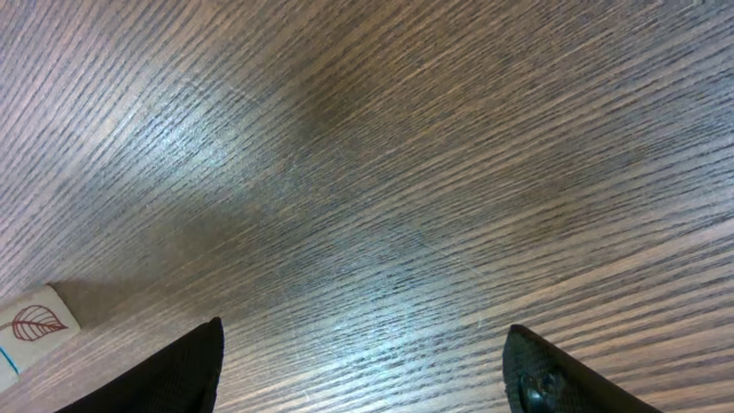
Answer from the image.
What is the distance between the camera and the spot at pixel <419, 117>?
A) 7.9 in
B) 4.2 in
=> B) 4.2 in
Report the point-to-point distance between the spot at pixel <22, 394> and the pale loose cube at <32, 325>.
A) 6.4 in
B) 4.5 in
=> B) 4.5 in
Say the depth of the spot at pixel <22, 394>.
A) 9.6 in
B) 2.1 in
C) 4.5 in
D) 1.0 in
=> A) 9.6 in
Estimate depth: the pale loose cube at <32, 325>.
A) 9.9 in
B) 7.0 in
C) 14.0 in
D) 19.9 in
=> B) 7.0 in
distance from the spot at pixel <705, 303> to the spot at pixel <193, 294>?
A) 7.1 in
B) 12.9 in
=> A) 7.1 in
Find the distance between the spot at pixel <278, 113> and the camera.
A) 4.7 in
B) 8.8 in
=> A) 4.7 in
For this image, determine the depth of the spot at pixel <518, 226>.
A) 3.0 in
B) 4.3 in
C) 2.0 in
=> B) 4.3 in
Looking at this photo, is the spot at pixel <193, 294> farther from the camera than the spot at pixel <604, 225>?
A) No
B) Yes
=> B) Yes
